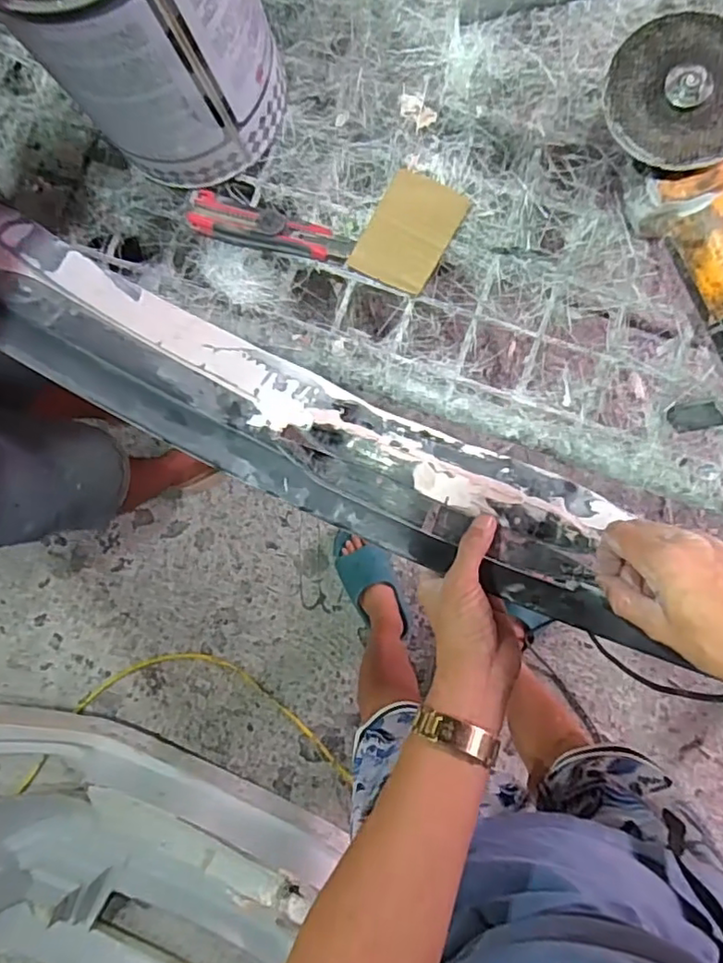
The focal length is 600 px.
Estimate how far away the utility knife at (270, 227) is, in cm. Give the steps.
Edge pixels: (188, 207), (348, 257)
Real span across the view ≈ 14.5 cm
Span in pixels = √((348 − 188)² + (257 − 207)²) = 168 px
Depth = focal length × real span / span in pixels = 600 × 14.5 / 168 = 51.8 cm
